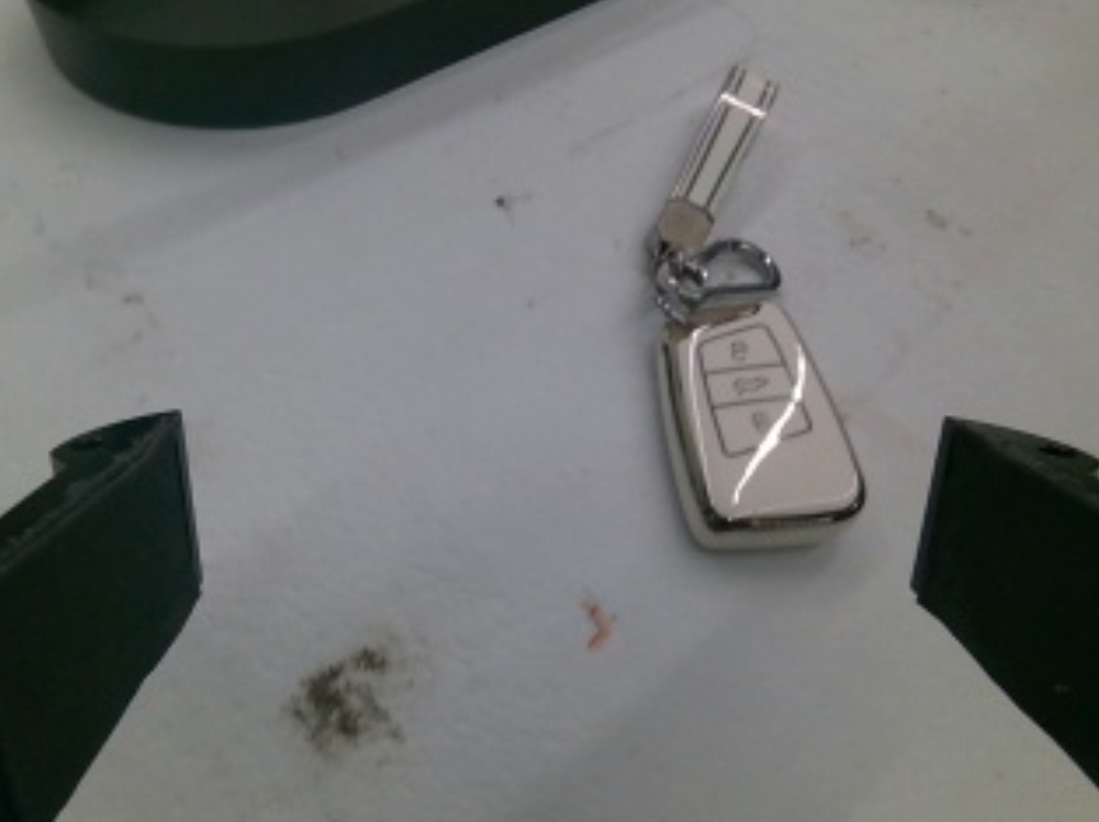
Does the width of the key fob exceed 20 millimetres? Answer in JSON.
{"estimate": true}

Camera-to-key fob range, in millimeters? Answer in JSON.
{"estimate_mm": 175}

